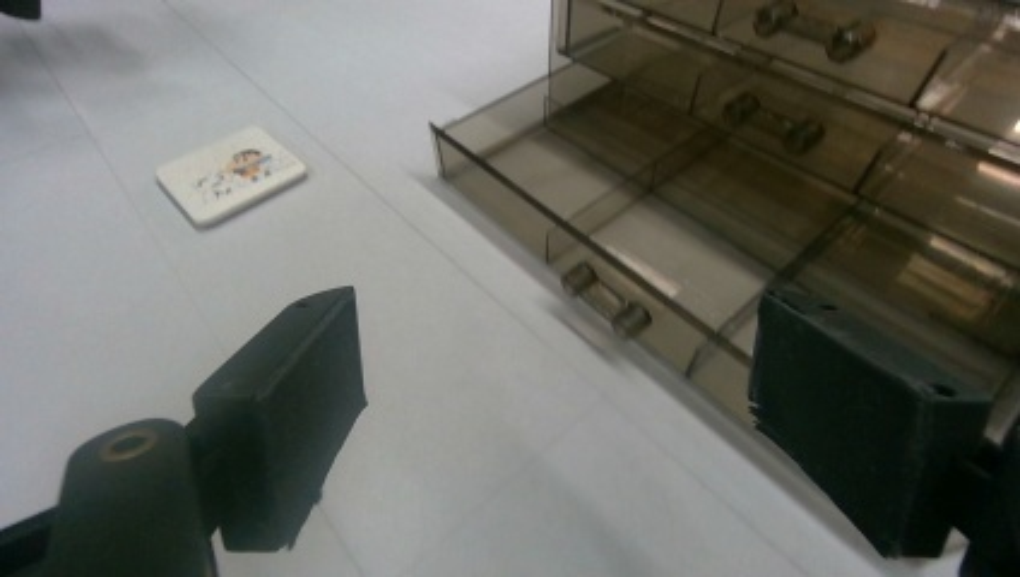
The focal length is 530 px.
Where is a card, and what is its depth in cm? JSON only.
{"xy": [224, 176], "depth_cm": 25.4}
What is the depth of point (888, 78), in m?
0.161
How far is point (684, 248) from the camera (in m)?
0.221
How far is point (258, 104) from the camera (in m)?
0.307
